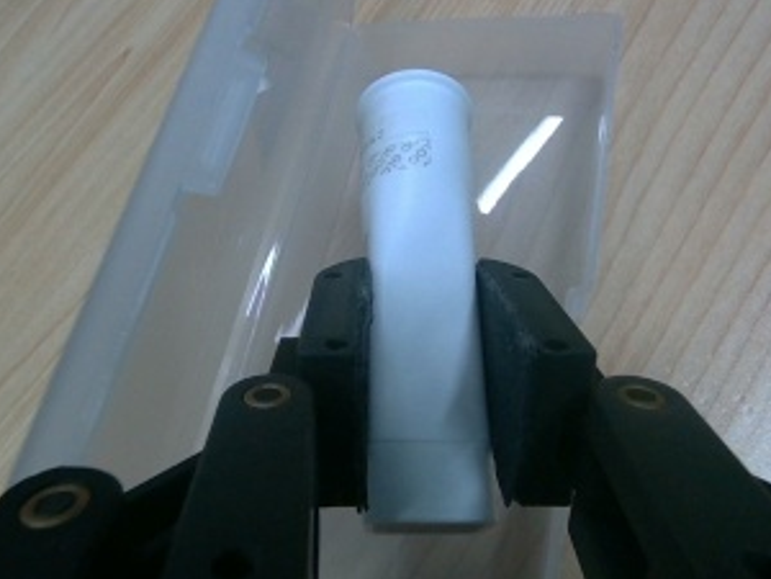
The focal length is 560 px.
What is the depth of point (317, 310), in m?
0.090
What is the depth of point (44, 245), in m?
0.186
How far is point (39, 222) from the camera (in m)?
0.191
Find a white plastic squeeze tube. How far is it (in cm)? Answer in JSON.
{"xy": [427, 482], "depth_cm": 8.8}
